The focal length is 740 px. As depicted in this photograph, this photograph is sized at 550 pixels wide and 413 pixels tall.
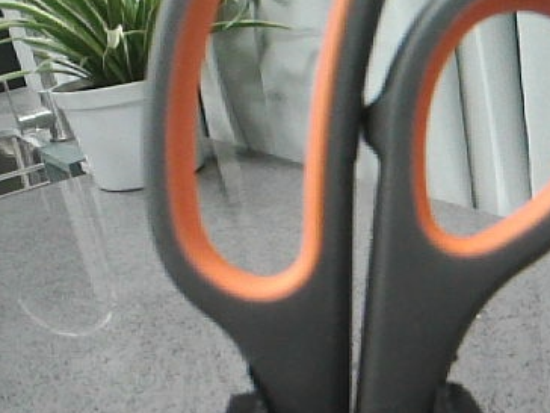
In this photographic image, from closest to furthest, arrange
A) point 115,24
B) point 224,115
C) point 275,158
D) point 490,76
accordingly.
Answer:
1. point 490,76
2. point 115,24
3. point 275,158
4. point 224,115

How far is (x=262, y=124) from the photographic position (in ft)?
3.302

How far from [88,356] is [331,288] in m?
0.479

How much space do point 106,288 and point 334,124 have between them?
0.599 meters

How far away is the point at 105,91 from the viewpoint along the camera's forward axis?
0.908 meters

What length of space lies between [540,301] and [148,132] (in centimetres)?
43.8

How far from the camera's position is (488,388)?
404mm

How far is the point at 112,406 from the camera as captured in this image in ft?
1.548

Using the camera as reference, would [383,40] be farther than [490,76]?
Yes

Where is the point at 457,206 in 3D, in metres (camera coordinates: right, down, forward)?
(0.173, 0.000, 0.692)

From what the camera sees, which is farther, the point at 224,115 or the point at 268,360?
the point at 224,115

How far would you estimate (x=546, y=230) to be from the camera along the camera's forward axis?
0.098 metres

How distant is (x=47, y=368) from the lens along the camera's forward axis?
54.2 cm

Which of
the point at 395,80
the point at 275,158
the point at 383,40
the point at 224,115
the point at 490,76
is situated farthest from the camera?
the point at 224,115

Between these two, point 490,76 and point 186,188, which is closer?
point 186,188

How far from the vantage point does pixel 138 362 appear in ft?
1.710

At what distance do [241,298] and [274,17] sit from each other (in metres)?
0.817

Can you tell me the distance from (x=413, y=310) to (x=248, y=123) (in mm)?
947

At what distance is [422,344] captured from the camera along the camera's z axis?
0.334ft

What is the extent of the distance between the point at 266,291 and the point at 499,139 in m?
0.557

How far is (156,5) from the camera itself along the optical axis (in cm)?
91.6

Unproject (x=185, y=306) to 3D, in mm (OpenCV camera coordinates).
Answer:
(-71, 80, 597)

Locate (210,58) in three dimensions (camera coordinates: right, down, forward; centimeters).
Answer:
(-8.7, -20.4, 105.3)
